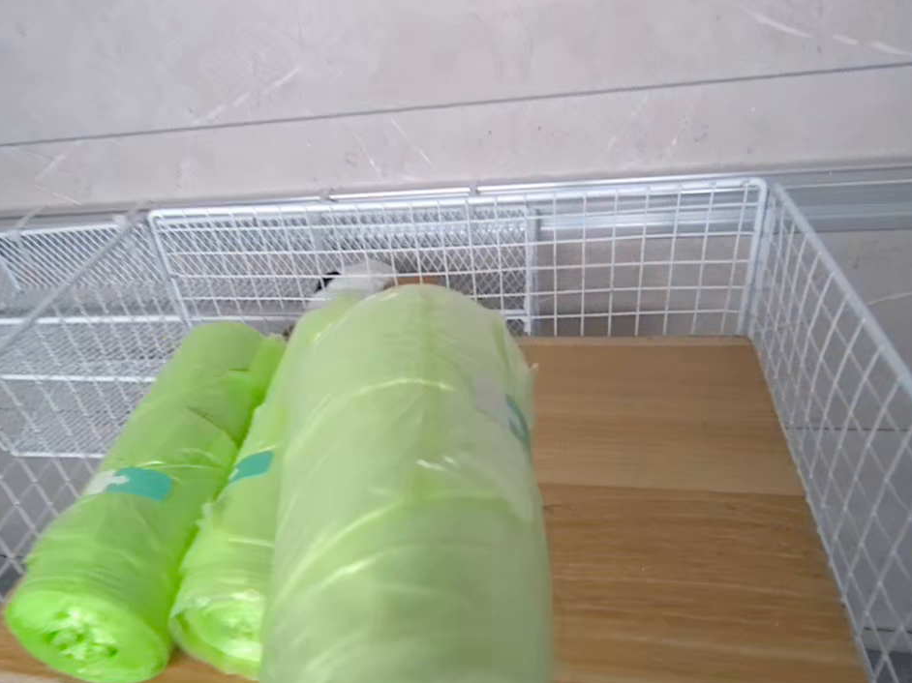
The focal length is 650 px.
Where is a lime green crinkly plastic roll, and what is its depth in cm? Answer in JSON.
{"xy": [106, 581], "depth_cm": 19.0}
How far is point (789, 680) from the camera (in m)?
0.186
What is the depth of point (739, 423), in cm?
26.4
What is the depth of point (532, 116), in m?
0.411
